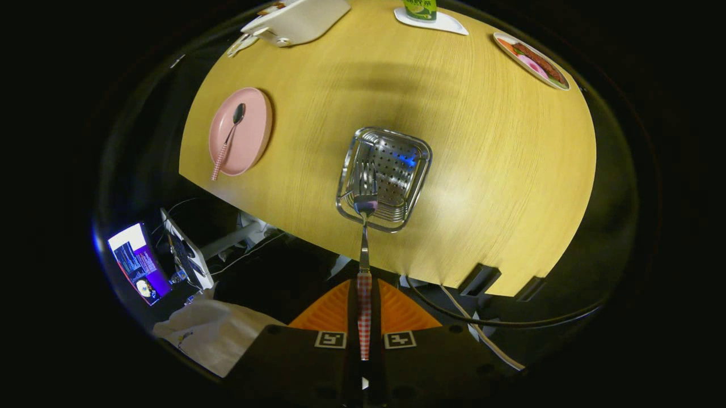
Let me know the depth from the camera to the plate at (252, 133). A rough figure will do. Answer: approximately 280 mm
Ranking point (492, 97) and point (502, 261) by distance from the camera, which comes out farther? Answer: point (502, 261)
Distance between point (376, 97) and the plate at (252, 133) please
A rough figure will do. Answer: approximately 243 mm
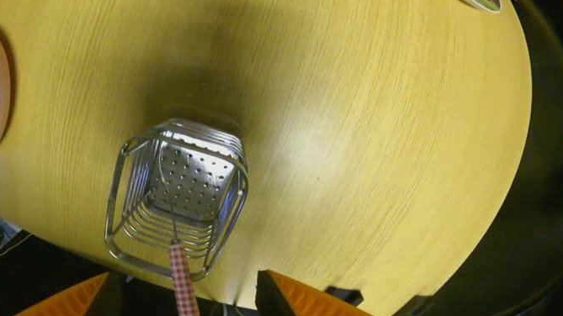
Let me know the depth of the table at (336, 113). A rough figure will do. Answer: approximately 247 mm
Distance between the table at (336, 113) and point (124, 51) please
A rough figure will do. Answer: approximately 201 mm
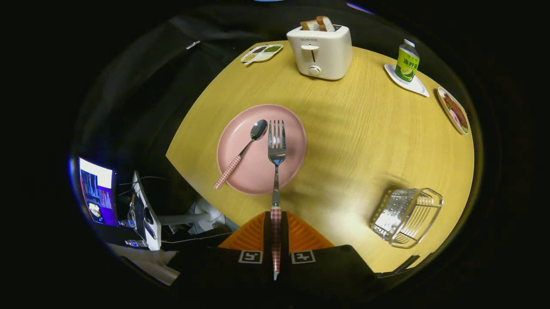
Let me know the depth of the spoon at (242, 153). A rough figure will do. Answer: approximately 289 mm
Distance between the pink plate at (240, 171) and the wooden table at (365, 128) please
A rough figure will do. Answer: approximately 278 mm
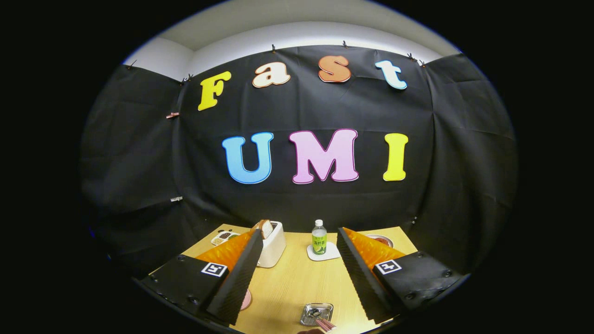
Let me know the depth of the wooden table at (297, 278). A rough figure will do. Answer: approximately 445 mm
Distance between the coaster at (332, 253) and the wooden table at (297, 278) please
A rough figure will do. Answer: approximately 214 mm
